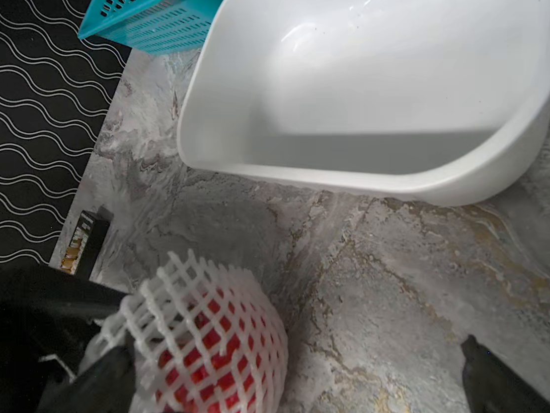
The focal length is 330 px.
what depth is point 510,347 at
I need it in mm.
138 millimetres.

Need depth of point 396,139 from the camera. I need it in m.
0.200 metres.

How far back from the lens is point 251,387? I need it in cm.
15.9 centimetres.

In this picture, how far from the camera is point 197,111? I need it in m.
0.274 metres.

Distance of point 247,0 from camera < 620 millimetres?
Yep.

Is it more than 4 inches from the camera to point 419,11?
Yep.

